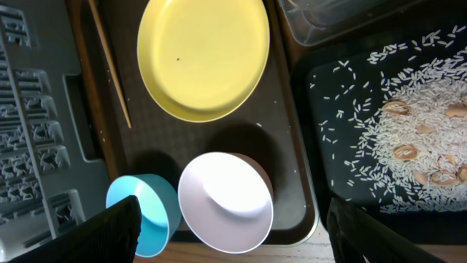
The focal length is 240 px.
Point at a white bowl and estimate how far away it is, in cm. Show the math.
Position in the image: (224, 192)
Opposite edges: (180, 206), (271, 199)
Apparent size = √((271 − 180)² + (206 − 199)²) = 91 px
Physical size ≈ 11.2 cm
Depth = focal length × physical size / apparent size = 240 × 11.2 / 91 = 29.5 cm
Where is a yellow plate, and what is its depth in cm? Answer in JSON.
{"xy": [203, 36], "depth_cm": 30.0}
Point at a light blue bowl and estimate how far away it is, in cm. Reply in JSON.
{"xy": [148, 186], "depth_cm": 31.2}
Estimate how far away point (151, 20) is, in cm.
31.6
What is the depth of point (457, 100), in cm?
20.6
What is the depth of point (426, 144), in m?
0.219
